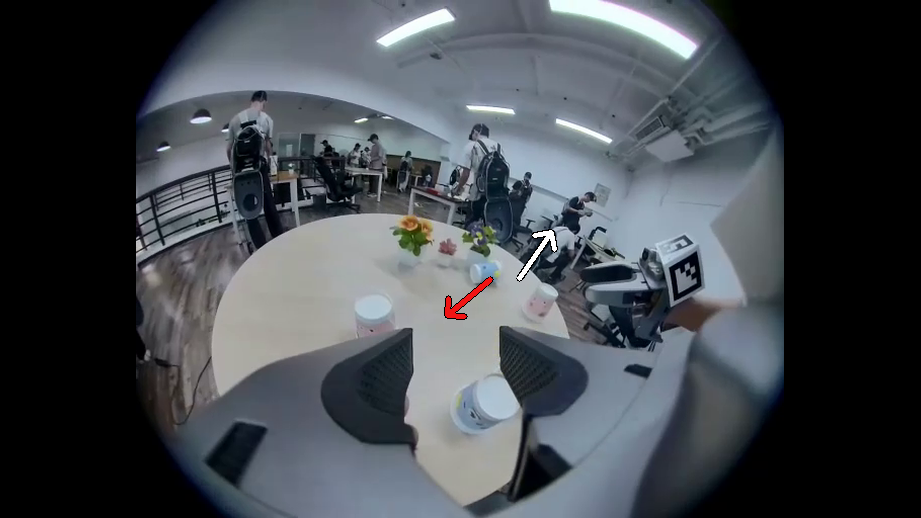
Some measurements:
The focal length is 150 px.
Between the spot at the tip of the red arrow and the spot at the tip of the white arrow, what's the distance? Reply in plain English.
The real-world distance between the spot at the tip of the red arrow and the spot at the tip of the white arrow is approximately 207.5 centimetres.
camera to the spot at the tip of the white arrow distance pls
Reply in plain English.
The estimated depth of the spot at the tip of the white arrow from the camera is 187.3 centimetres.
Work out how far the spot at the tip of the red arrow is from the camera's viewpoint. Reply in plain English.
From the viewpoint of this photo, the spot at the tip of the red arrow is 31.6 centimetres away.
